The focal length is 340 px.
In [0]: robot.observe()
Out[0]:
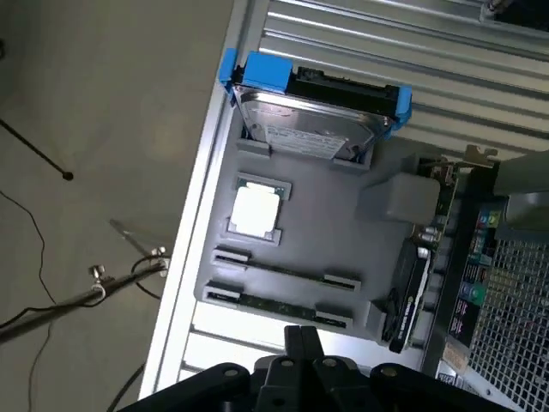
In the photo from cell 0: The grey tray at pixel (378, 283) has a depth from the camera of 13.4 in.
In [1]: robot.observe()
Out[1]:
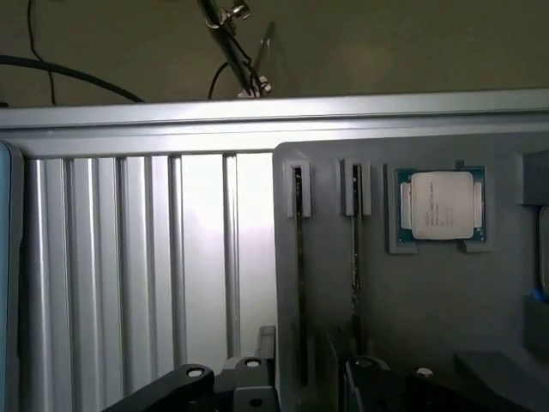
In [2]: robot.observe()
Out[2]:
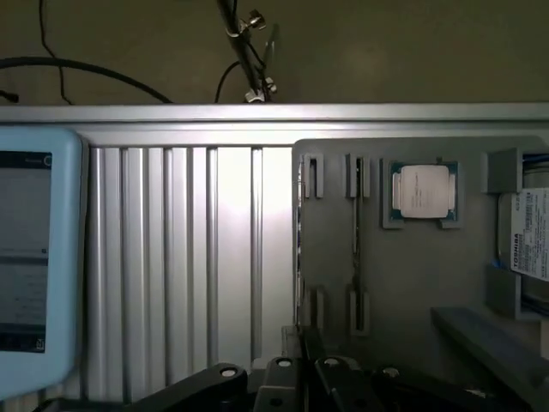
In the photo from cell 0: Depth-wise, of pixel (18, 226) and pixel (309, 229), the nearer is pixel (309, 229).
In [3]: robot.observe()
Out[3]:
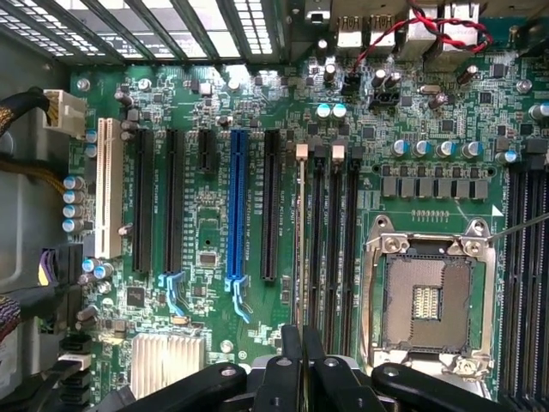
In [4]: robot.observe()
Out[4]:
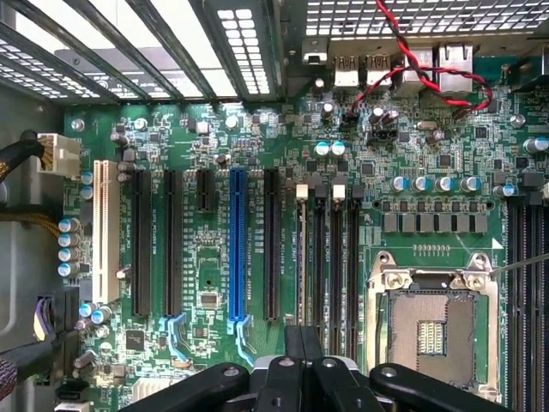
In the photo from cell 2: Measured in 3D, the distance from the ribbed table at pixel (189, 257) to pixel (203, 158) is 3.5 in.
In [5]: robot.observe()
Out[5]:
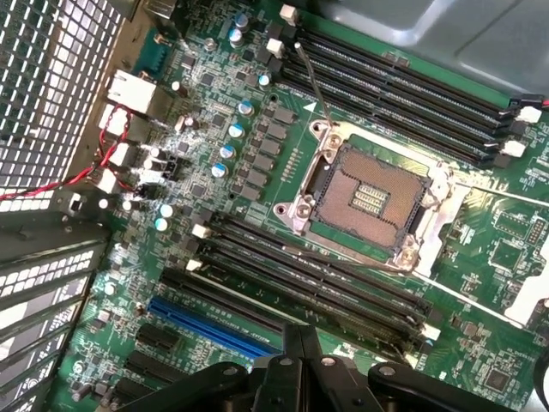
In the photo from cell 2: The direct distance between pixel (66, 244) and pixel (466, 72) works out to 50.6 in.
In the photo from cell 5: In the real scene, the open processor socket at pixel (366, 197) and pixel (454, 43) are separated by 3.8 in, point to point.
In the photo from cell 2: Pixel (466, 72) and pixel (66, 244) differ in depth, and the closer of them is pixel (66, 244).
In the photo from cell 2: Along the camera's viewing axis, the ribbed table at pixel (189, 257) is 12.0 in out.
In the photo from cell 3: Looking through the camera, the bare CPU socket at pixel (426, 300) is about 8.0 in away.
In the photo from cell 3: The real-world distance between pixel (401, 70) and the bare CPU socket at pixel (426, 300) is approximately 5.5 in.
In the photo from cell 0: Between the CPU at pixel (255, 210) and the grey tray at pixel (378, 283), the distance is 5.7 in.
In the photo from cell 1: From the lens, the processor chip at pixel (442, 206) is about 8.2 in away.
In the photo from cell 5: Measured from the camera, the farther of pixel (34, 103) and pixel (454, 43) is pixel (454, 43).
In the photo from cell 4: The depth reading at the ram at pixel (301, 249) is 8.1 in.
